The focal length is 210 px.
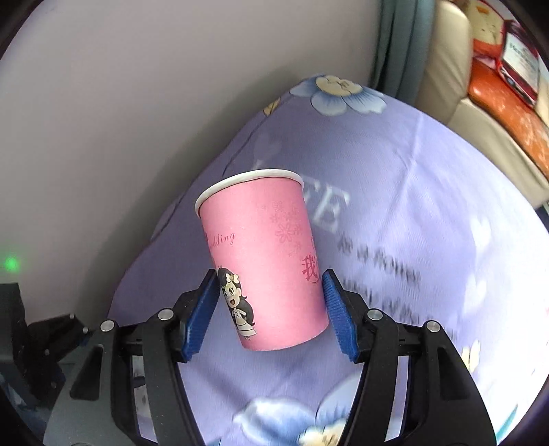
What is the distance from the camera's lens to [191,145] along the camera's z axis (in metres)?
0.256

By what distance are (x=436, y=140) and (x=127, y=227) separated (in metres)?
0.411

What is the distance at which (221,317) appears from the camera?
16.3 cm

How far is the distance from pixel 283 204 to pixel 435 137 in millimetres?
233

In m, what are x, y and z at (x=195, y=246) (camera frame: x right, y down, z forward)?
(-0.072, 0.024, 0.189)

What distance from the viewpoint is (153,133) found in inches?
7.94

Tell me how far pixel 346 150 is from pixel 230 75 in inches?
7.29

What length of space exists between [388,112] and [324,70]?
0.938ft

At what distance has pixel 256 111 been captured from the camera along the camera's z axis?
1.032 feet

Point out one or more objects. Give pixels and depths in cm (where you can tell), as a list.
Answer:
- orange cushion (497, 85)
- pink paper cup (260, 240): 9.4 cm

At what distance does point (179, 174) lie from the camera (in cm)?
26.6

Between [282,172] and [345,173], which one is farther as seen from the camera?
[345,173]

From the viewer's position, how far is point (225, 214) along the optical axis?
3.82 inches

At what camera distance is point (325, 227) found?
17.7 centimetres

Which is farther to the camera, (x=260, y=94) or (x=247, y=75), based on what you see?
(x=260, y=94)

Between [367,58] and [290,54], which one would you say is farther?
[367,58]

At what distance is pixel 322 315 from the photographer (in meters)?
0.100

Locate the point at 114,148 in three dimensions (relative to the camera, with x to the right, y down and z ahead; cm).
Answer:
(-16.8, -7.9, 17.0)
